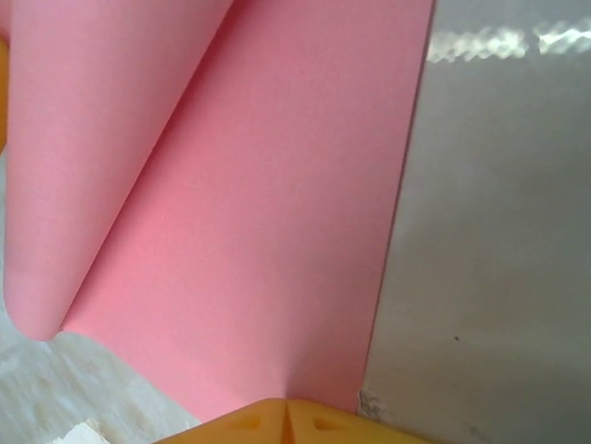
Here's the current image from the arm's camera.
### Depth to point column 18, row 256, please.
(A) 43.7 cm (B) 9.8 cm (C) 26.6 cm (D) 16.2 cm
(B)

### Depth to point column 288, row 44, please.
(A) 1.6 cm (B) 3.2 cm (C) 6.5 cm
(C)

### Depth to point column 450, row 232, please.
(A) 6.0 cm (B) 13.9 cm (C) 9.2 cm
(A)

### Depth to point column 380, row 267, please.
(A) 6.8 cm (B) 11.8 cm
(A)

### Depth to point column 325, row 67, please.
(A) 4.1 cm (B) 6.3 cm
(B)

